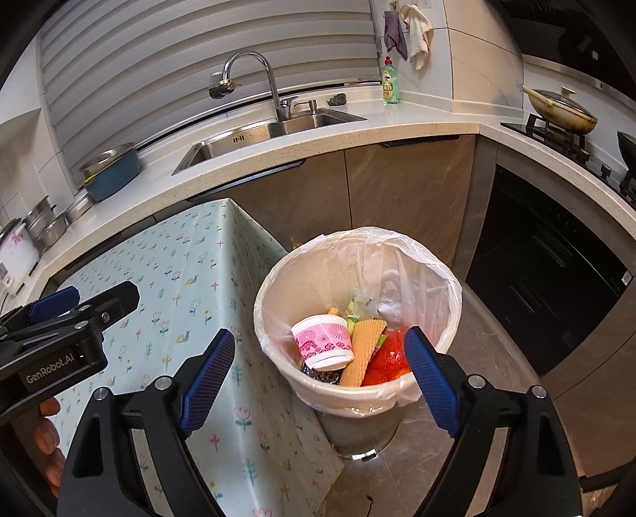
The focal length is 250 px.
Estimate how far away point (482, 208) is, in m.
0.757
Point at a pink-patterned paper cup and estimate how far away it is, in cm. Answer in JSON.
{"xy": [321, 336], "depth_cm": 34.6}
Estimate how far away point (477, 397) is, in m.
0.060
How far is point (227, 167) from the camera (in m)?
0.488
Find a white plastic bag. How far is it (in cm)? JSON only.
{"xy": [412, 288], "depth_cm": 36.0}
